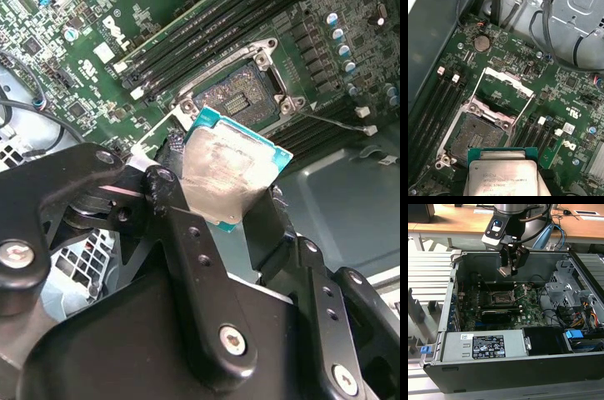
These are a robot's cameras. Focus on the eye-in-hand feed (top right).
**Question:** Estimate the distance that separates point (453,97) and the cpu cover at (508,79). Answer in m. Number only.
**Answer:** 0.073

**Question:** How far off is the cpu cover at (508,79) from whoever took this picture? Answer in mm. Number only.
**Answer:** 314

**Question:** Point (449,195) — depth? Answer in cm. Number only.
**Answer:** 11.6

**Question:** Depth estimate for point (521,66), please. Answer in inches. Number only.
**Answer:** 12.4

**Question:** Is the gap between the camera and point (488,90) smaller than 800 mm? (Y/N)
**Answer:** Y

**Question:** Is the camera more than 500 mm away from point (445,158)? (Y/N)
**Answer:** N

